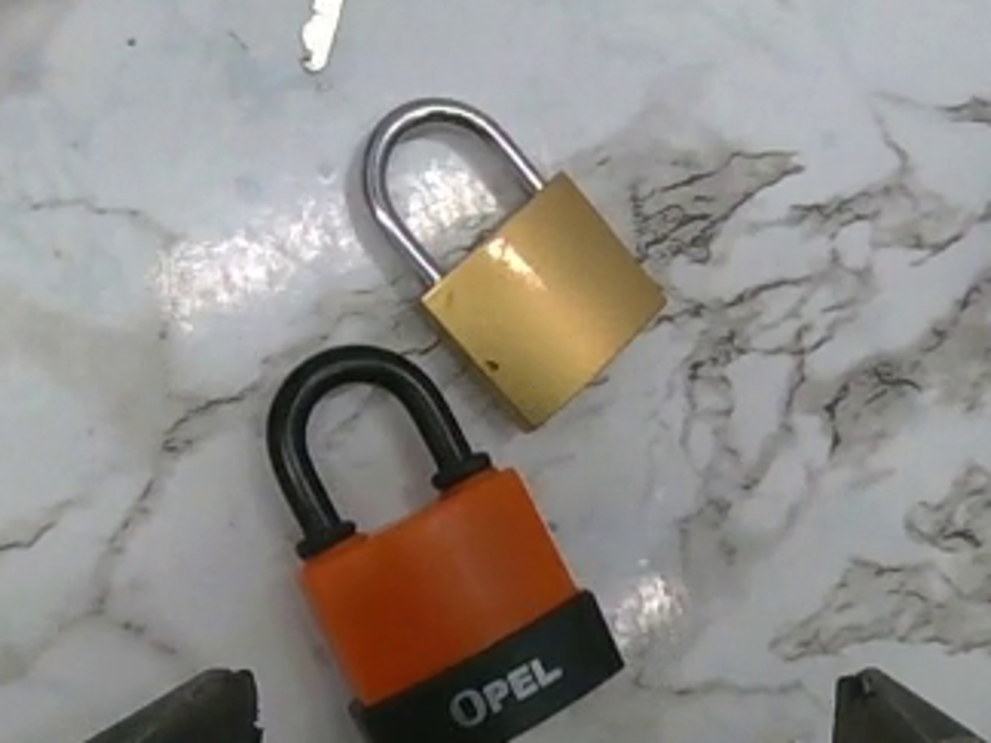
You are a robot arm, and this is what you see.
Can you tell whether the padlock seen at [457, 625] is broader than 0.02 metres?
Yes.
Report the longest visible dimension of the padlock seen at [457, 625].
Estimated 0.073 metres.
